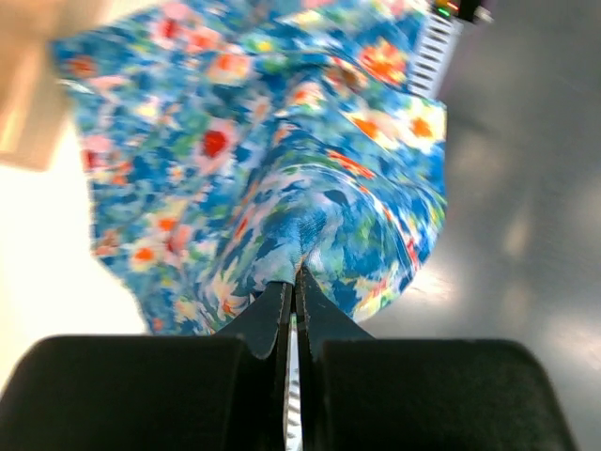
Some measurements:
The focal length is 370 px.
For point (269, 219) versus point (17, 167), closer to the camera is point (269, 219).
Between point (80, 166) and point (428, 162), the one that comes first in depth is point (428, 162).
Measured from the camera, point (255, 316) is 0.09 metres away.
